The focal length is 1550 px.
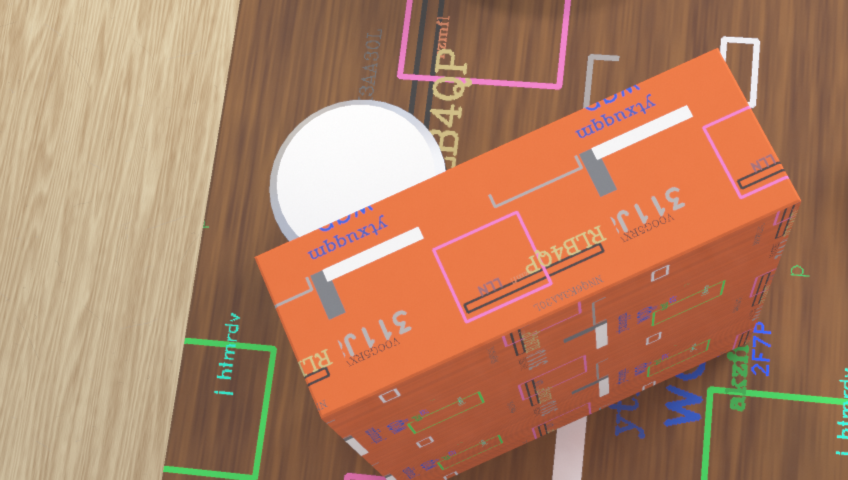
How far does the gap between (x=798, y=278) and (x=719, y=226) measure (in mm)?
223

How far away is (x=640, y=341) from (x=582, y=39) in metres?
0.208

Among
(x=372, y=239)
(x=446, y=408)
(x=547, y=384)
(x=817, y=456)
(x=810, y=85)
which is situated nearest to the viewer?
(x=372, y=239)

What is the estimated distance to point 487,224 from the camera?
51.6 centimetres

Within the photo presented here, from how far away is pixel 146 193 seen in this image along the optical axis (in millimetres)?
1445

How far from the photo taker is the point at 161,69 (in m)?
1.479

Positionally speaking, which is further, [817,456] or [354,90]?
[354,90]

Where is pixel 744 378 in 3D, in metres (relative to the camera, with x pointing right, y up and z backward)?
(0.146, -0.063, -0.704)

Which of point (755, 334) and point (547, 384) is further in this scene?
point (755, 334)

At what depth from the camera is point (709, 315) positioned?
2.015 ft

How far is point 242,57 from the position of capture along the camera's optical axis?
2.558 feet

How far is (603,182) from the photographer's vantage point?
51.5cm

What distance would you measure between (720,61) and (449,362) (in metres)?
0.137

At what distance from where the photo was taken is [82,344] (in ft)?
4.627

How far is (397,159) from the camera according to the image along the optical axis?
25.06 inches

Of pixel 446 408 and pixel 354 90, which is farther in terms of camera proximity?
pixel 354 90

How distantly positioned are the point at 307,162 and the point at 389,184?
36mm

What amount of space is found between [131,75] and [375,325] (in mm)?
1023

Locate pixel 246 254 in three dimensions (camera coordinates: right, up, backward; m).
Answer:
(-0.086, -0.007, -0.750)

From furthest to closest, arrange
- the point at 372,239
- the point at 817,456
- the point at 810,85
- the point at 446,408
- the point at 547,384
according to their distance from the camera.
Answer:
1. the point at 810,85
2. the point at 817,456
3. the point at 547,384
4. the point at 446,408
5. the point at 372,239

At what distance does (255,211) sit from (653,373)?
211 millimetres

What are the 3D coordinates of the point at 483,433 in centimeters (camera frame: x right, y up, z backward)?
(2.5, -8.0, -64.3)

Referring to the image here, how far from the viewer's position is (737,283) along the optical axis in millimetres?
581
